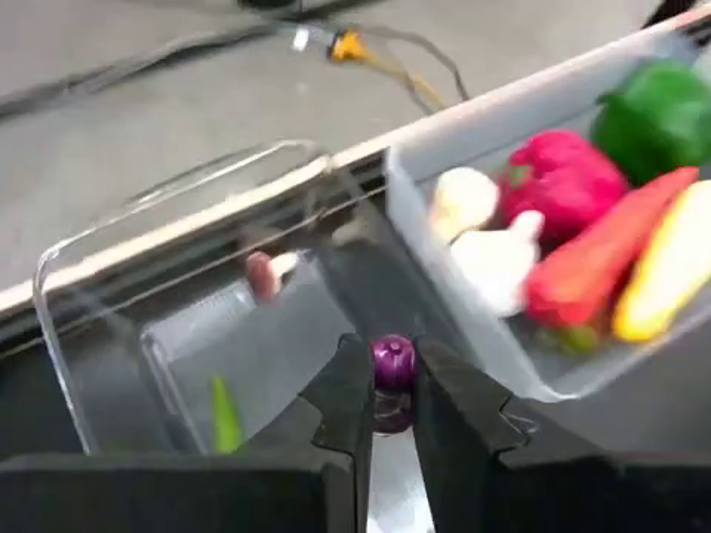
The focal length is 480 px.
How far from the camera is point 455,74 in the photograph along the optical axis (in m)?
1.573

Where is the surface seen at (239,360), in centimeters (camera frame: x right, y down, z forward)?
(-7.5, 6.1, 30.8)

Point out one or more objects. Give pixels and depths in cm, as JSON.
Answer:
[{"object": "yellow squash", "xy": [679, 255], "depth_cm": 28.6}, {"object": "green pepper", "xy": [662, 120], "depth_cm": 32.8}, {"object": "orange carrot", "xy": [597, 259], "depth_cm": 28.4}, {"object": "red pepper", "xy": [562, 178], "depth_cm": 30.8}]

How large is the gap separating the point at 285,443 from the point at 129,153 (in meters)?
1.496

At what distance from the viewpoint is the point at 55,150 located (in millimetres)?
1354

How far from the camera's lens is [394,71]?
5.110ft

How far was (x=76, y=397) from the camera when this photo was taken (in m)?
0.293

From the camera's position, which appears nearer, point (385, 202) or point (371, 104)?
point (385, 202)

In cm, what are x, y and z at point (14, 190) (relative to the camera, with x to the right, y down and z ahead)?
(-94.0, -21.0, 129.6)

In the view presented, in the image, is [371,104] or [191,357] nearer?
[191,357]

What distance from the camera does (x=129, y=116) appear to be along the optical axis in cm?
141.9

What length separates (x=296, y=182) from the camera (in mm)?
347

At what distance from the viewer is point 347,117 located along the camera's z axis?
147.0 cm

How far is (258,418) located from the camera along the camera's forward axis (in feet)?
0.968

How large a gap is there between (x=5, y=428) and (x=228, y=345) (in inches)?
5.52

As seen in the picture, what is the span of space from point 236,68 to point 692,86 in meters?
1.431

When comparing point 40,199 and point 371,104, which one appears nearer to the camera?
point 40,199

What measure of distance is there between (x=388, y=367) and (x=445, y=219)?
24.7 cm
